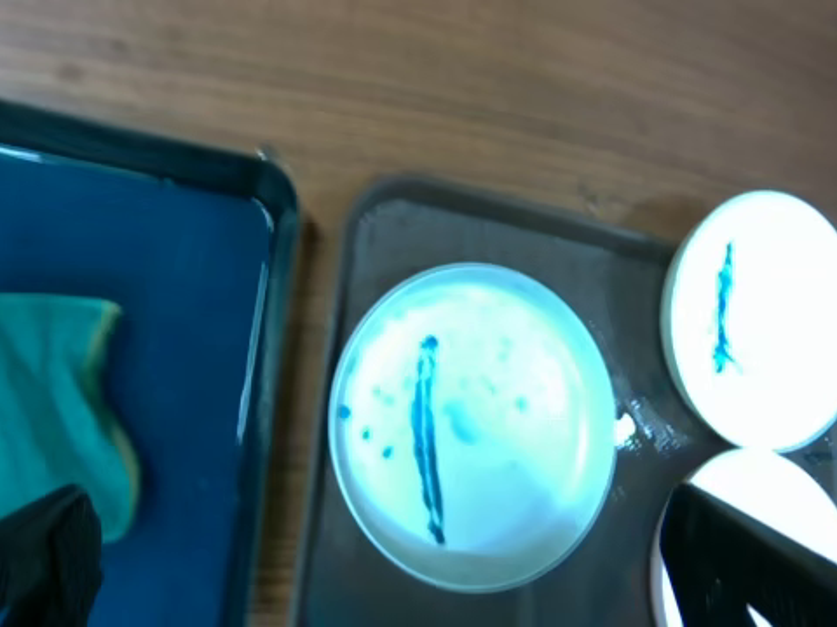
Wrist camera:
Of the wet tray @ (424, 223) and the sponge, the fingers are closer to the sponge.
